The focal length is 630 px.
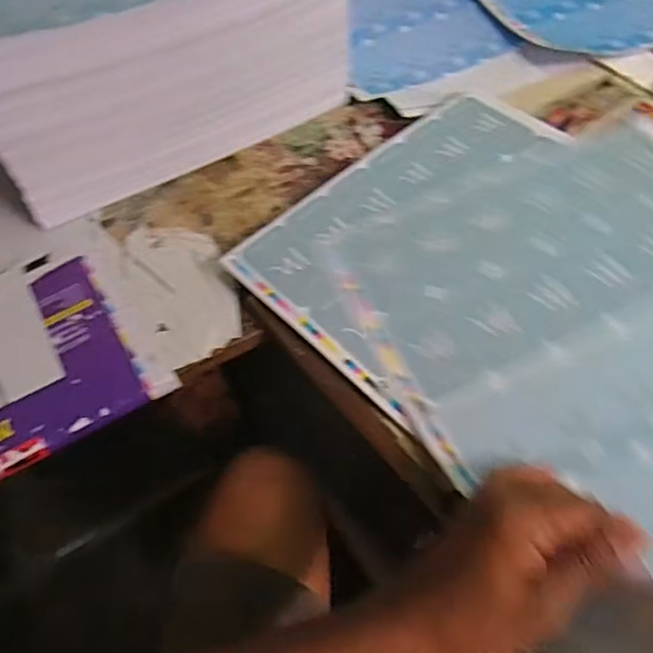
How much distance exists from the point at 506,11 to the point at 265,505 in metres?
0.675

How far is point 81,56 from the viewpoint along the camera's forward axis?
1.715 ft

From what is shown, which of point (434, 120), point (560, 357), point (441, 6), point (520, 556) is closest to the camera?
point (520, 556)

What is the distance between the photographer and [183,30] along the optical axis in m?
0.555

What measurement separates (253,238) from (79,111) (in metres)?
0.187

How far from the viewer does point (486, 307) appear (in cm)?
52.9

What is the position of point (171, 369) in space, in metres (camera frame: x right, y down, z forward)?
(-0.133, 0.037, 0.550)

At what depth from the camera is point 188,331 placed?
1.864 ft

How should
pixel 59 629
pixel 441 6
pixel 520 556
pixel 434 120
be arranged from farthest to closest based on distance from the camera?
1. pixel 59 629
2. pixel 441 6
3. pixel 434 120
4. pixel 520 556

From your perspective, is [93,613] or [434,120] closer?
[434,120]

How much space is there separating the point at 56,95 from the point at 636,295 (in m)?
0.509

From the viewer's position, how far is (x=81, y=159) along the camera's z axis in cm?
59.7

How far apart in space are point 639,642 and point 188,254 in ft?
1.701

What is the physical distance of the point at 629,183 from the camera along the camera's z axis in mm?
574

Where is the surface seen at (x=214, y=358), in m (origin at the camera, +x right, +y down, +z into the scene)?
(-0.098, 0.028, 0.557)

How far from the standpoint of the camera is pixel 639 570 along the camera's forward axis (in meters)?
0.323

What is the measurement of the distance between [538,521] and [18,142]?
507mm

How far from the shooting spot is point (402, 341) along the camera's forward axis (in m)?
0.519

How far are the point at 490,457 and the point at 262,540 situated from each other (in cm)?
18.2

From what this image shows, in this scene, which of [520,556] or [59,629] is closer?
[520,556]

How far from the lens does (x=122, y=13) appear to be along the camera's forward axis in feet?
1.702

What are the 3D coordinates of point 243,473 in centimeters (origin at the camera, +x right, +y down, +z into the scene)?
(-6.4, 11.5, 49.7)

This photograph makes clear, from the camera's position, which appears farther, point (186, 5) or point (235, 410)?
point (235, 410)
